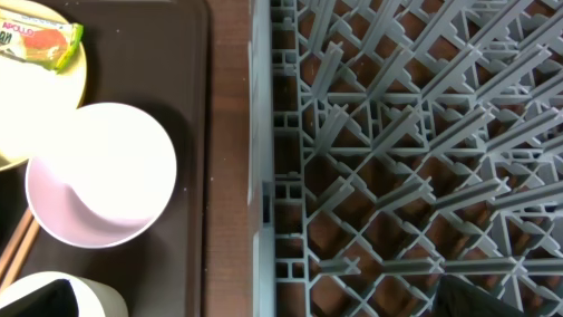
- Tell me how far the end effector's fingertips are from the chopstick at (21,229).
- That's about 0.295 m.
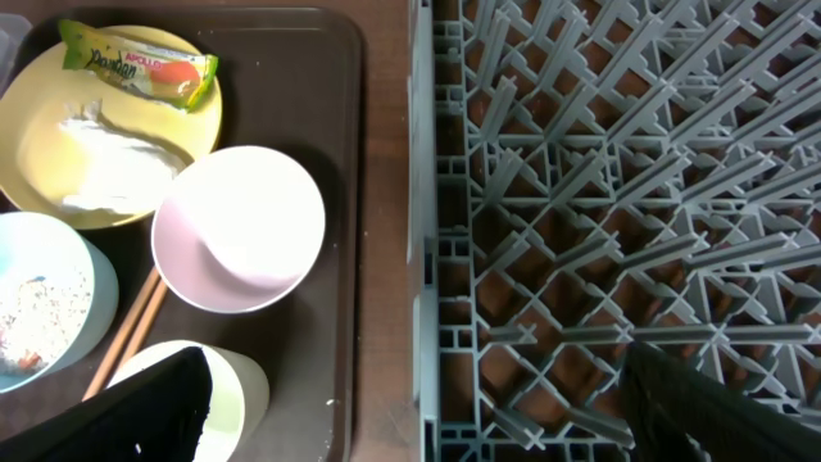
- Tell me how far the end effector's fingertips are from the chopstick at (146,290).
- That's about 0.295 m.
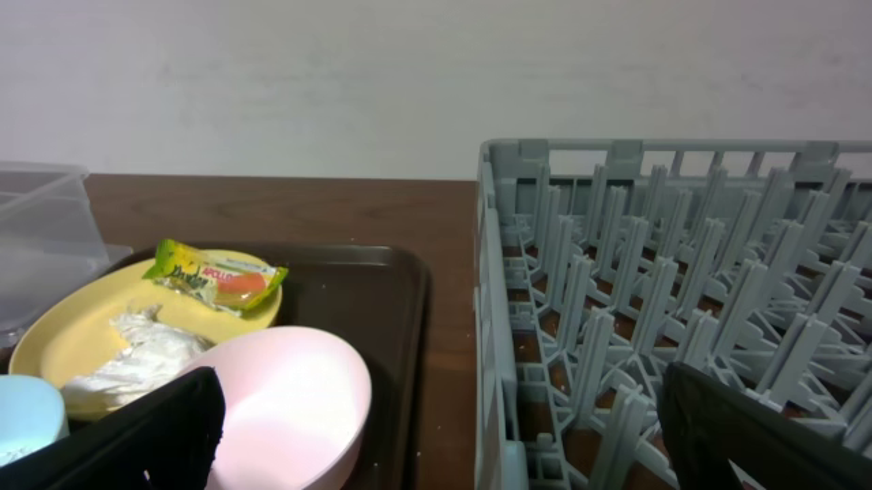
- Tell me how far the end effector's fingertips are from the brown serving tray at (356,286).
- That's about 0.316 m.
